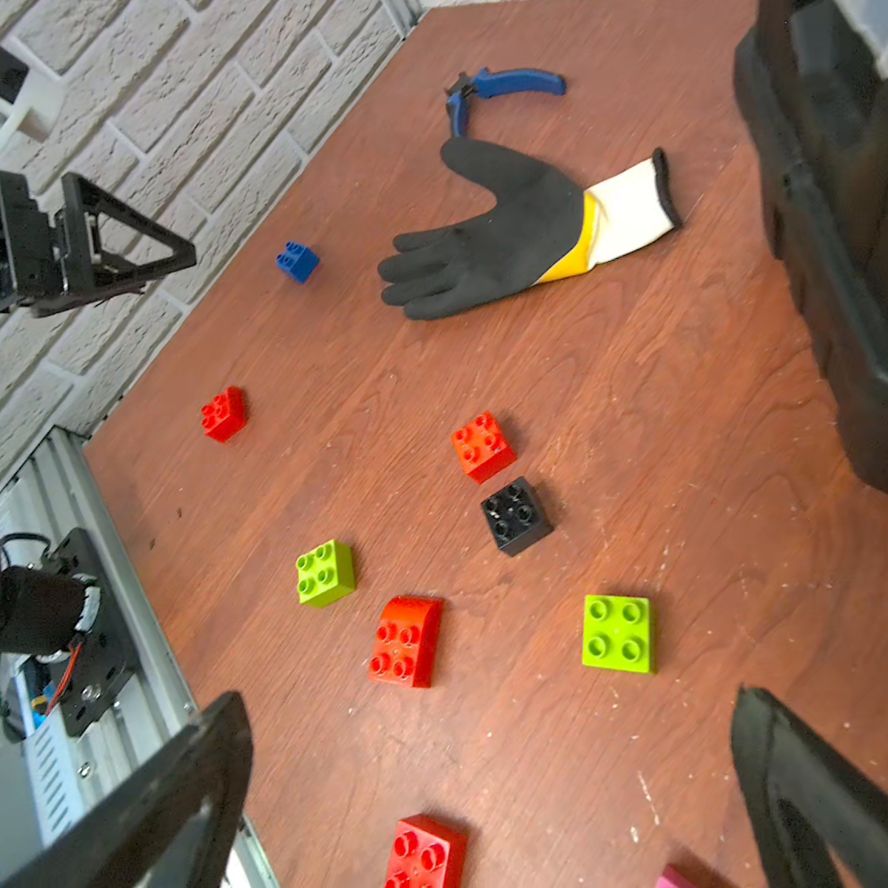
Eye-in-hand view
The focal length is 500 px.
the lime green brick at (616, 618) left-right relation to gripper ... right
required lateral move for the glove at (552, 229) ... right
the lime green brick at (616, 618) depth along approach from the gripper tips ... 11.9 centimetres
